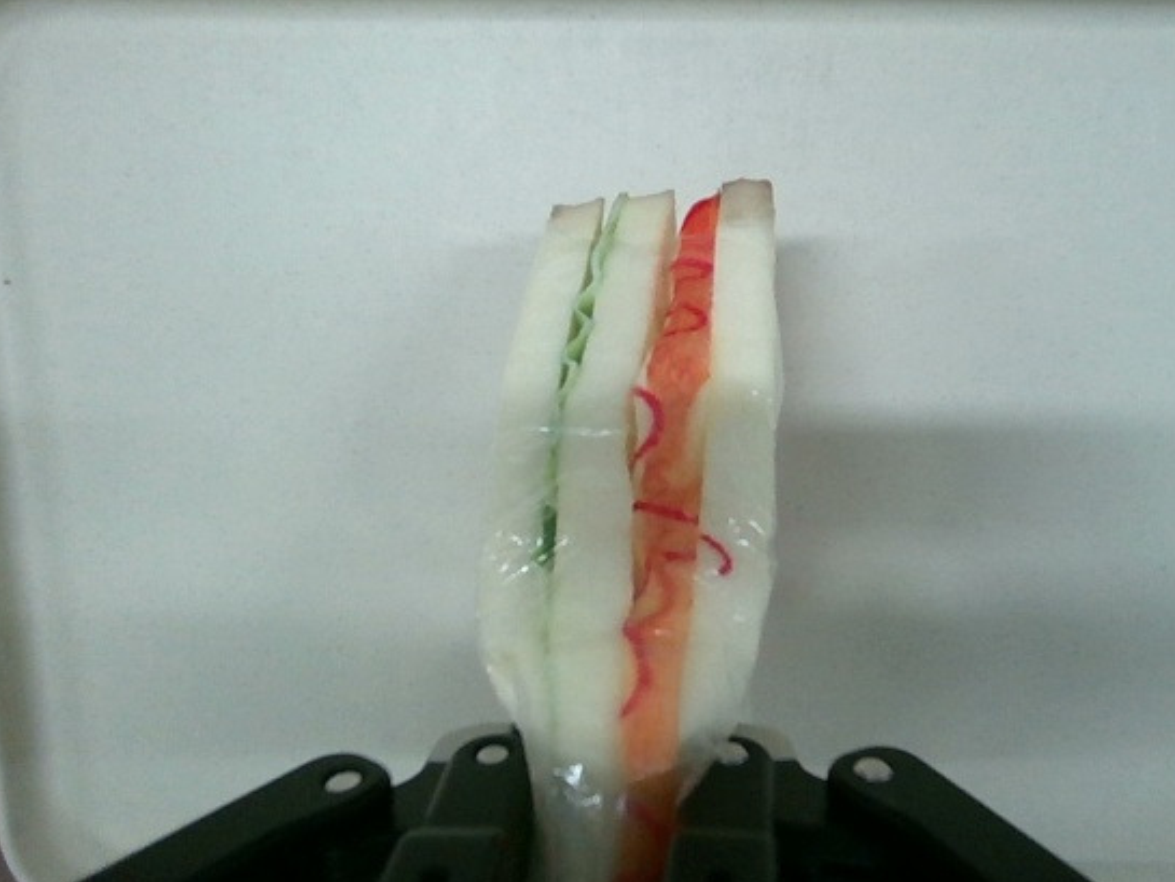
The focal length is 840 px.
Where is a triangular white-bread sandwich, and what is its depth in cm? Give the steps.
Location: (626, 581)
Opposite edges: (487, 544), (770, 557)
Size in pixels = √((770 − 487)² + (557 − 544)²) = 283 px
Physical size ≈ 4.4 cm
Distance = focal length × physical size / size in pixels = 840 × 4.4 / 283 = 13.1 cm
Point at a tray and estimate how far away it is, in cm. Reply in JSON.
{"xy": [1076, 195], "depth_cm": 22.0}
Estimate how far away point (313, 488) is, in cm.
23.4
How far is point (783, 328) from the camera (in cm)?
22.6
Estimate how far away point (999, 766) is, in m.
0.25
